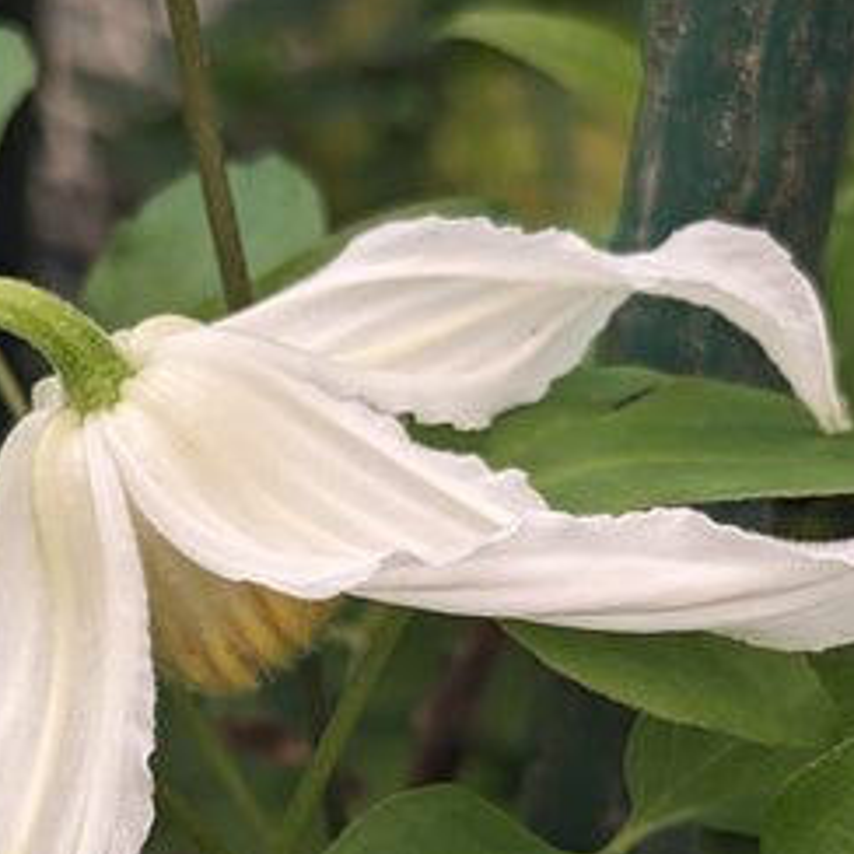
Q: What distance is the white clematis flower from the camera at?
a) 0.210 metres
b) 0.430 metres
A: a) 0.210 metres
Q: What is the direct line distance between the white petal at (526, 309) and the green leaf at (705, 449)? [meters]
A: 0.014 metres
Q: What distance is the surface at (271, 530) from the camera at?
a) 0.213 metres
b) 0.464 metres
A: a) 0.213 metres
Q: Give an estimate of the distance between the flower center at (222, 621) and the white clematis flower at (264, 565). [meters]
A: 0.008 metres
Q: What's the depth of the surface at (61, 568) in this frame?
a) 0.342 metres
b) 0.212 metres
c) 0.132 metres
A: b) 0.212 metres
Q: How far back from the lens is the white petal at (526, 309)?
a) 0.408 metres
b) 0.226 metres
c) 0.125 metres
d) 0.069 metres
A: b) 0.226 metres
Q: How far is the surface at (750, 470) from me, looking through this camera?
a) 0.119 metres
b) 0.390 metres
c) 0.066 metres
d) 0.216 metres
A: d) 0.216 metres
